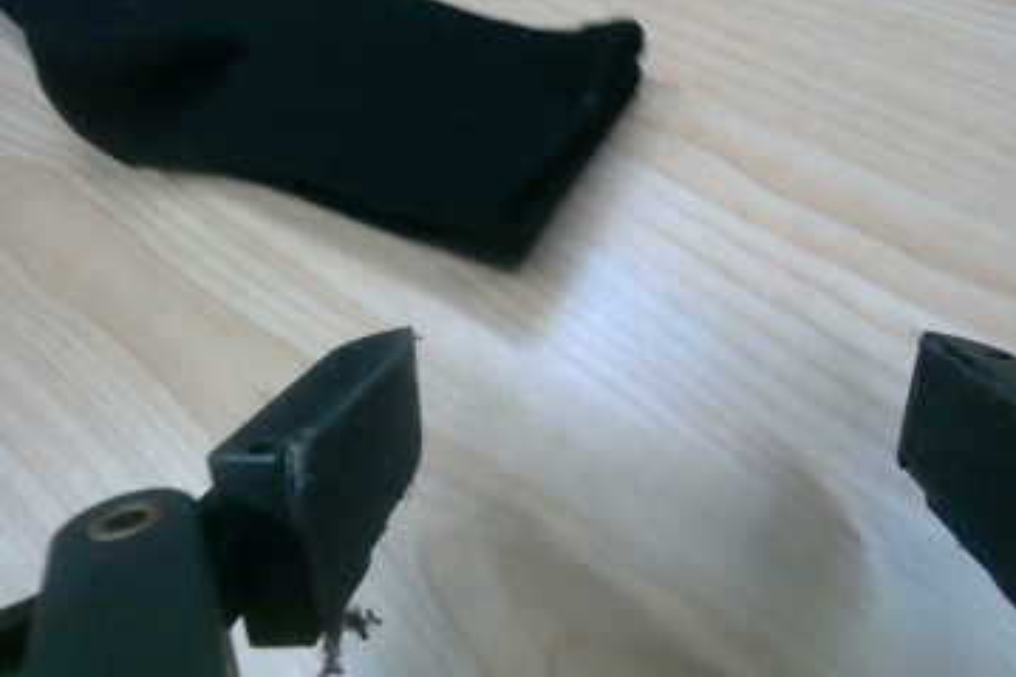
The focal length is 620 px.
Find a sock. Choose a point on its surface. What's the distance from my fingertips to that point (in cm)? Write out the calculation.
Where the fingertips would meet: pixel (647, 372), depth ~ 11.2 cm
Sock: pixel (423, 114), depth ~ 16.2 cm
Forward = object depth - fingertip depth = 16.2 - 11.2 = 5.0 cm
Right of the fingertips ~ -5.5 cm
Down from the fingertips ~ -6.5 cm
Total distance = sqrt(forward**2 + right**2 + down**2) = sqrt(5.0**2 + (-5.5)**2 + (-6.5)**2) = 9.9 cm
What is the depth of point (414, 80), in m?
0.167
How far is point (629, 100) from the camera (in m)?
0.170
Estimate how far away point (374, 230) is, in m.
0.151
